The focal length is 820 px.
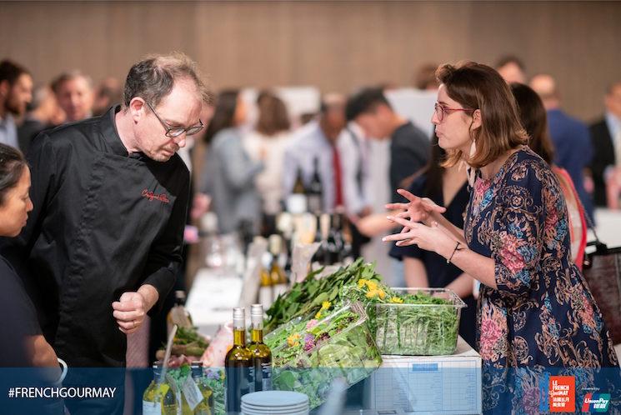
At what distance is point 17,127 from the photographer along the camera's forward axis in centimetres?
582

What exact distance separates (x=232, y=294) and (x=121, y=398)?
5.98ft

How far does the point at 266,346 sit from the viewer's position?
1.94m

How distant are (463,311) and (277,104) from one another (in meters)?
4.72

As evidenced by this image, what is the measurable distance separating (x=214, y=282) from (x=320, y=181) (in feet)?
7.36

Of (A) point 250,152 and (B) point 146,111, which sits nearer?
(B) point 146,111

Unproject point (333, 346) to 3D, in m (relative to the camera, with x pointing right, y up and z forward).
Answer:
(0.05, -0.32, 1.87)

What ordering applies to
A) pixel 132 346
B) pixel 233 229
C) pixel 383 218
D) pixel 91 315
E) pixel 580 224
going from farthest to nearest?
pixel 233 229 → pixel 383 218 → pixel 132 346 → pixel 580 224 → pixel 91 315

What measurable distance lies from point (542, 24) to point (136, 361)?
9.06 metres

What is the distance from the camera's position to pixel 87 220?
88.4 inches

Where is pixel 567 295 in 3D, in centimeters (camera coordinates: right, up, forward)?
(66, -23, 211)

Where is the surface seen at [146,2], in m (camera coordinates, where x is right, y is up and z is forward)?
(-2.12, 2.66, 10.58)

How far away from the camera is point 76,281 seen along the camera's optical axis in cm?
223

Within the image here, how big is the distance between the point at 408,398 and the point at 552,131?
3.95 m

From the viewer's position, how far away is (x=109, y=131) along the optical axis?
2.30 m

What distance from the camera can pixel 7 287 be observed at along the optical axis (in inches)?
69.6

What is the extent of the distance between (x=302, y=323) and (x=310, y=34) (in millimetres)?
8999

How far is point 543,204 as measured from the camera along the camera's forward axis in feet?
6.73

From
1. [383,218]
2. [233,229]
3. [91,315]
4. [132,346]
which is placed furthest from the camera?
[233,229]

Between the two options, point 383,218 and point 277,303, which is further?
point 383,218

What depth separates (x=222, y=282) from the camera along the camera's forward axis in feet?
14.7

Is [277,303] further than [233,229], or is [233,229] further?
[233,229]

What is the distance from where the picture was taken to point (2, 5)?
34.2 feet
